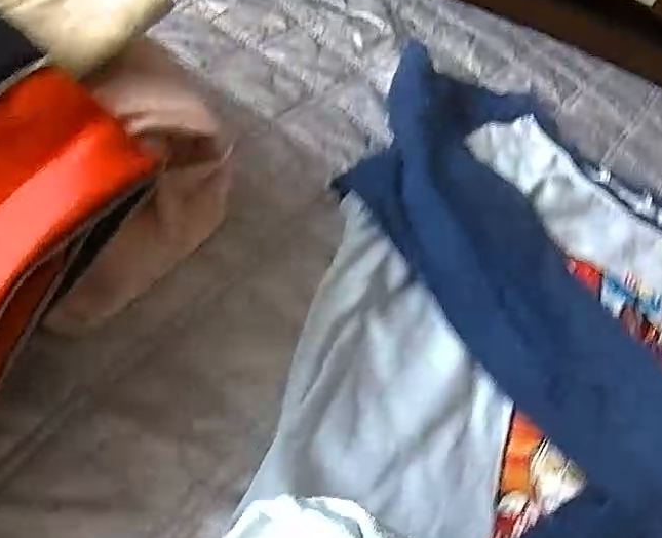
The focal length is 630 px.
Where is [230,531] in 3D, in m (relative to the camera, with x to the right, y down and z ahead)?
(-0.033, 0.083, 0.203)

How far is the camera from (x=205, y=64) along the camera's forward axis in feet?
1.212

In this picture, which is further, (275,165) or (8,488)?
(275,165)

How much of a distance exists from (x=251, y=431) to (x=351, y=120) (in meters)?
0.215

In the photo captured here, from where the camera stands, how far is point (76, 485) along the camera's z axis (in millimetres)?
197

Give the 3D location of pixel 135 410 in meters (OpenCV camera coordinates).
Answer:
(-0.068, 0.047, 0.222)

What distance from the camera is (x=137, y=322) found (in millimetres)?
239

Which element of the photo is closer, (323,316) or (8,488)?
(8,488)

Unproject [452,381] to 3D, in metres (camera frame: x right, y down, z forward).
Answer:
(0.052, 0.048, 0.282)

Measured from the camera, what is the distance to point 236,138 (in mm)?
337

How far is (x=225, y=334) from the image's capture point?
257 millimetres

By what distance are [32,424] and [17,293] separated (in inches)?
2.61

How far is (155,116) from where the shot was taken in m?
0.212

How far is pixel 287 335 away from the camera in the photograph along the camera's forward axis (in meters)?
0.269

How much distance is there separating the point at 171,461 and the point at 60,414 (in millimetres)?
42

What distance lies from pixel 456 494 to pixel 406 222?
0.461 ft

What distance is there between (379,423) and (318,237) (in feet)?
0.315

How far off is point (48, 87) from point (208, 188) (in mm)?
86

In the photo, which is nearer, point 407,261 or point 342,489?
point 342,489

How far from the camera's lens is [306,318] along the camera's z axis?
0.277 m

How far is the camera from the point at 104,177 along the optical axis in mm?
165
